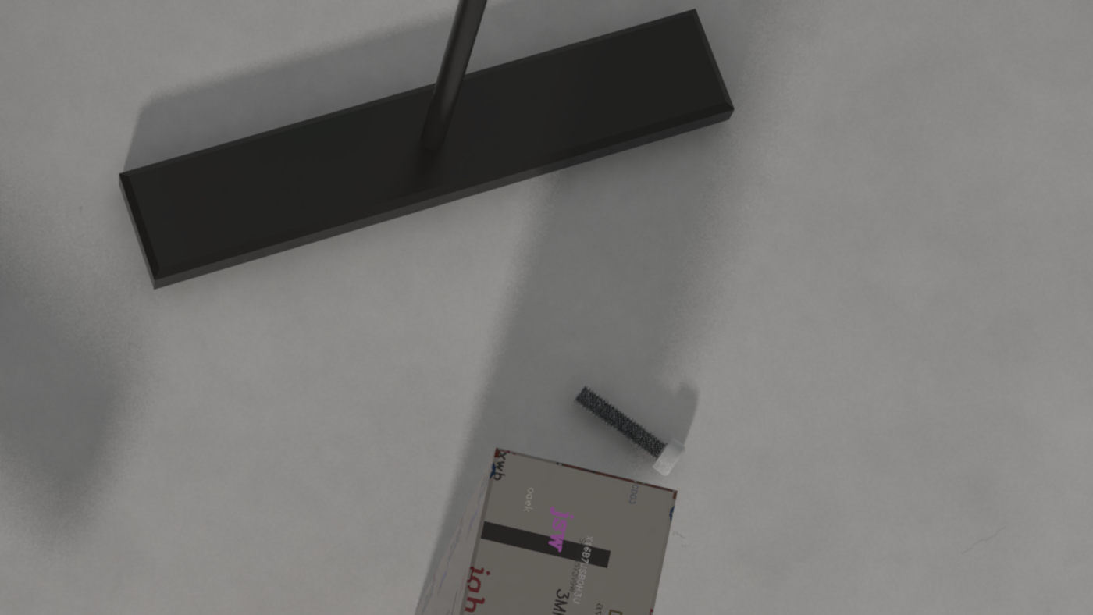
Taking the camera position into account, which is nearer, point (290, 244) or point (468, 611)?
point (468, 611)

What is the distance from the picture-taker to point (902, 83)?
0.83 meters

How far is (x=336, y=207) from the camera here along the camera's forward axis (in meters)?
0.79

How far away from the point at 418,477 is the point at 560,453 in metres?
0.04

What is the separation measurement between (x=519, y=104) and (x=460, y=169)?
0.96 inches

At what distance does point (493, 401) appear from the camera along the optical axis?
0.79 metres

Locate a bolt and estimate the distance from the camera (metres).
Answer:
(632, 431), 0.787 metres

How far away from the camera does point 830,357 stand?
2.649 ft

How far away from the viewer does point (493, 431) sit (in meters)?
0.79

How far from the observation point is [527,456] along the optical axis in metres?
0.61

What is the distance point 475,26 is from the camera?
717 mm

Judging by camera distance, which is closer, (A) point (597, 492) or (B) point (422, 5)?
(A) point (597, 492)

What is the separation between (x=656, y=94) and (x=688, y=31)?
0.02m

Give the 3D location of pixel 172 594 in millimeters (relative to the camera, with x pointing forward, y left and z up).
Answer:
(766, 93, -72)

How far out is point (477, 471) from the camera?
2.577 ft

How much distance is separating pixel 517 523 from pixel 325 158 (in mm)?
212

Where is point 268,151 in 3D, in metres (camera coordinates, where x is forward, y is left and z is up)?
(0.790, 0.072, 0.040)

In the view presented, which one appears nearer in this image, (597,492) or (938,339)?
(597,492)
